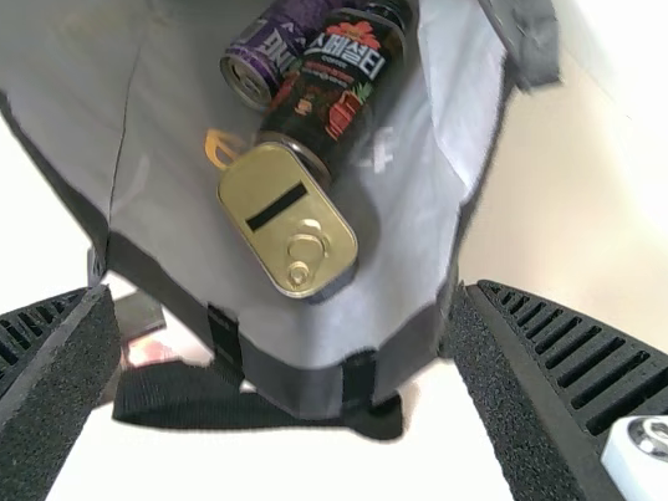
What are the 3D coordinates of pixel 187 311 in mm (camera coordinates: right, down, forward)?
(-70, 29, 232)

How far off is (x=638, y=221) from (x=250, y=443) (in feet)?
0.974

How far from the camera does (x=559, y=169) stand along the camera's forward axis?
36.0 cm

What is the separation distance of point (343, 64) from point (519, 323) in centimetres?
27.0

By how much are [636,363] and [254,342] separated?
222 mm

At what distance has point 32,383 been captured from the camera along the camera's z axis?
77 millimetres

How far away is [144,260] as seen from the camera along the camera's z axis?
0.223m

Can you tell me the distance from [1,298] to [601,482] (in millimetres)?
394

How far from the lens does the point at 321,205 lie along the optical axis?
0.300 m

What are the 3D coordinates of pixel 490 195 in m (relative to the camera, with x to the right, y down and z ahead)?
(0.112, -0.039, 0.354)

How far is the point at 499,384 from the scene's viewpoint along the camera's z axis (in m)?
0.089

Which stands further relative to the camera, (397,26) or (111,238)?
(397,26)

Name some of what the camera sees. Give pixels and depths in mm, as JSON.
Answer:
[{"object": "gold-topped SPAM tin", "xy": [287, 223], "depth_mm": 299}, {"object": "purple can", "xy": [287, 42], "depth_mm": 366}, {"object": "dark bottle", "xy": [337, 86], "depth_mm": 322}]

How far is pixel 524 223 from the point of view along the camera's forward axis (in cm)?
34.3

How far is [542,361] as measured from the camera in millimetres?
84

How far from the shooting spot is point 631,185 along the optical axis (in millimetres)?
350

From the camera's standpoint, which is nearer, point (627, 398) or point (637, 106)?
point (627, 398)
